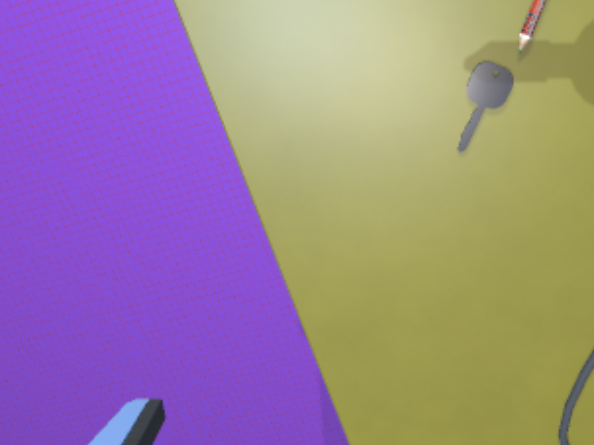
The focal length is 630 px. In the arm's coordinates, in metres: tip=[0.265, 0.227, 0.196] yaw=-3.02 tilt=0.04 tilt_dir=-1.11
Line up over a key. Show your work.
Key: at (485, 95)
Spot straight below the gripper: (436, 88)
Gap right in the image ≈ 0.029 m
Gap up in the image ≈ -0.004 m
Image right, in the arm's axes = (cos(yaw), sin(yaw)) = (cos(-3.02), sin(-3.02)) = (-0.993, -0.121)
Image up, in the arm's axes = (-sin(yaw), cos(yaw)) = (0.121, -0.993)
Move = gap right × image right + gap up × image up = 0.029 × (-0.993, -0.121) + (-0.004) × (0.121, -0.993) = (-0.029, 0.000) m
New position = tip + move = (0.265, 0.227) + (-0.029, 0.000) = (0.236, 0.227) m
Distance to move = √((-0.029)² + 0.000²) = 0.029 m
Already lined up (within 0.02 m)? 0.029 ≥ 0.02, so no
